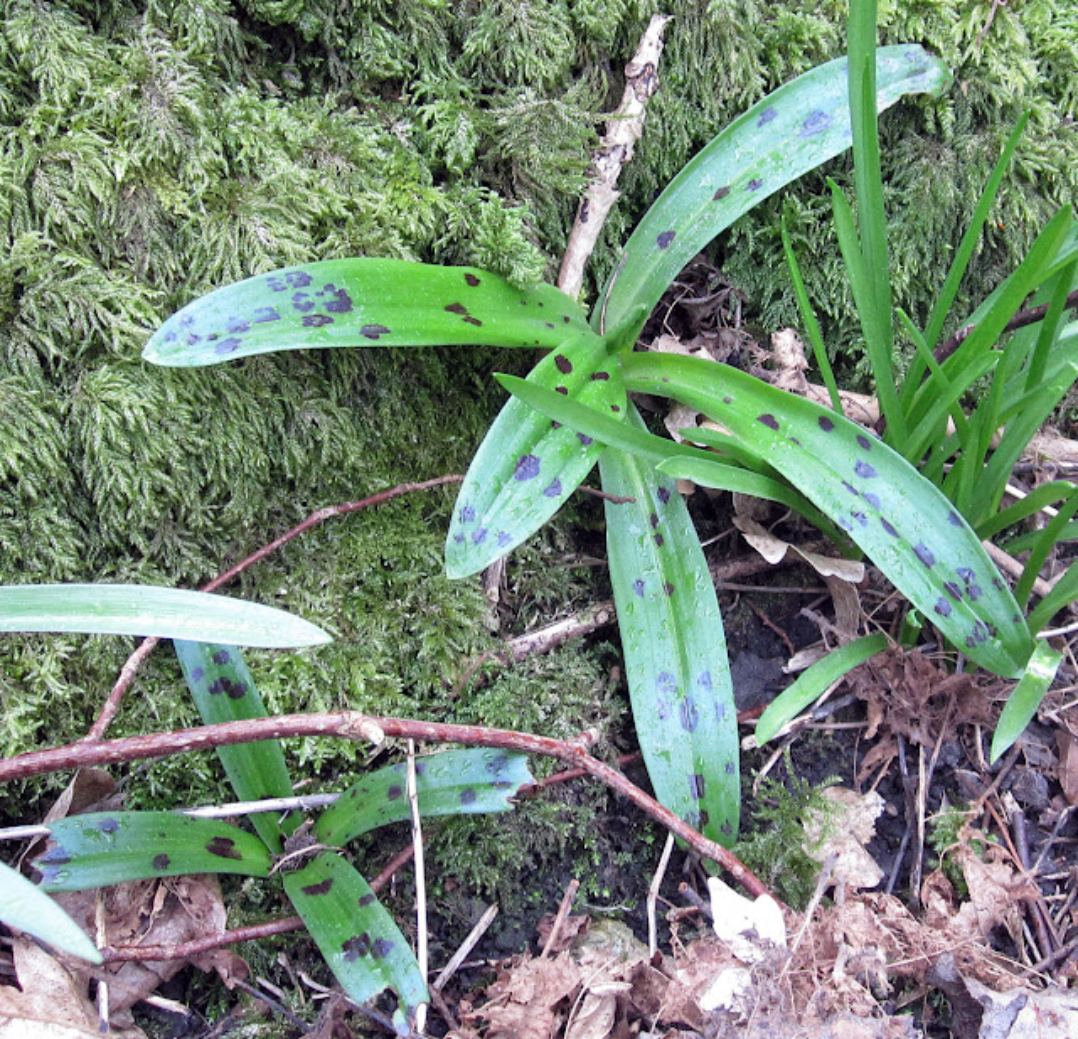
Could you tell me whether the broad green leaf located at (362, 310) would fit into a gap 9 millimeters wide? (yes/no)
No.
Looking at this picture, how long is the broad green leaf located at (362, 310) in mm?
Approximately 110 millimeters.
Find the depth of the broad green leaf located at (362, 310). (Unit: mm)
Approximately 317 millimeters.
